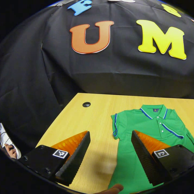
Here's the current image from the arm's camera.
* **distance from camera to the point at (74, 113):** 469 mm
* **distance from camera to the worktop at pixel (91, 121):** 405 mm
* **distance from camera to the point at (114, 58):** 445 mm
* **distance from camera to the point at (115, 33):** 366 mm
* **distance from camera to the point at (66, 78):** 610 mm
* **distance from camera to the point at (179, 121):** 265 mm
